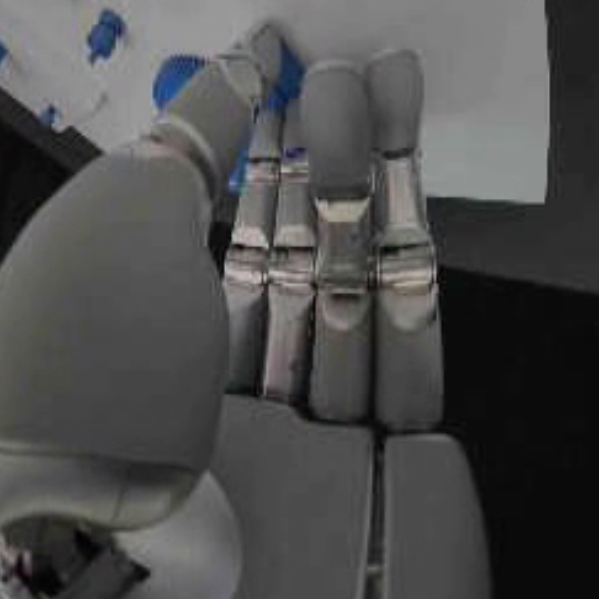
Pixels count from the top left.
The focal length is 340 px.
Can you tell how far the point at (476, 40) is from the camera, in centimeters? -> The camera is 8.2 cm from the point at (476, 40).
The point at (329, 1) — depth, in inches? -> Maybe 3.3 in.
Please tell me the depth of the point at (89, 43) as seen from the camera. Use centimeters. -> Around 10.7 cm.
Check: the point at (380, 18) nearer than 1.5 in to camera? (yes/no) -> No
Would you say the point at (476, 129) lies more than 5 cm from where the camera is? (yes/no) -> Yes
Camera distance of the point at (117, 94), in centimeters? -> About 17.7 cm from the camera.
